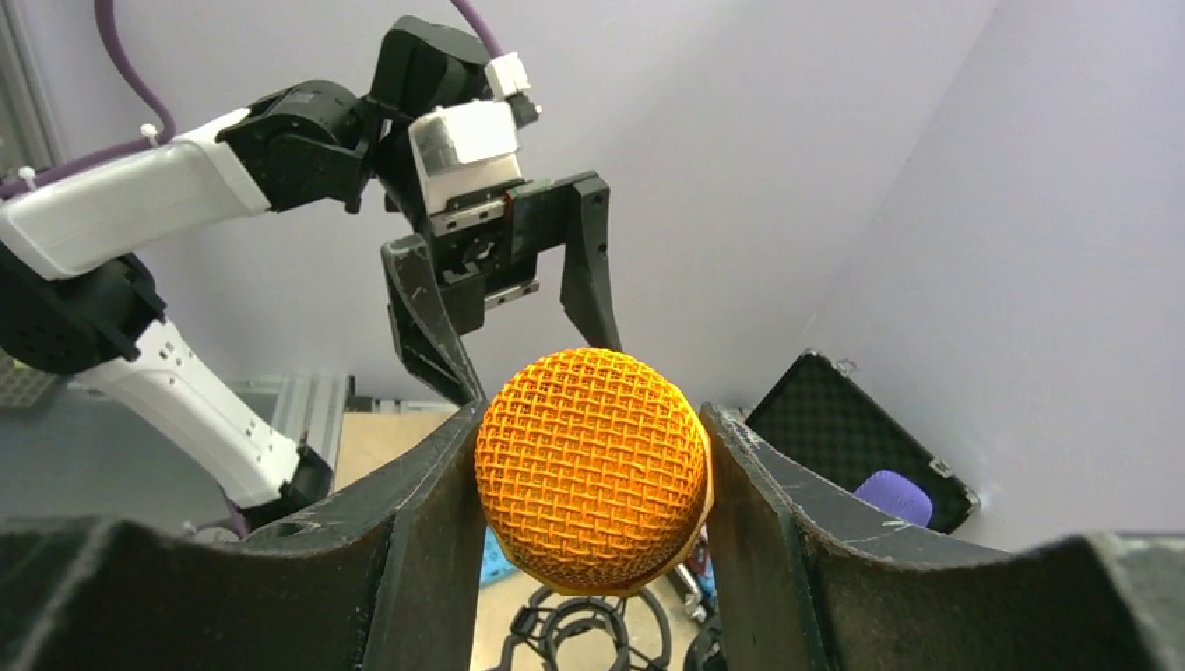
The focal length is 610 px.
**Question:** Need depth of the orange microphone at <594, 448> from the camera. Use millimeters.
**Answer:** About 113 mm

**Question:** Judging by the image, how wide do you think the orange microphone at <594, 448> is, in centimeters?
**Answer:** About 4.4 cm

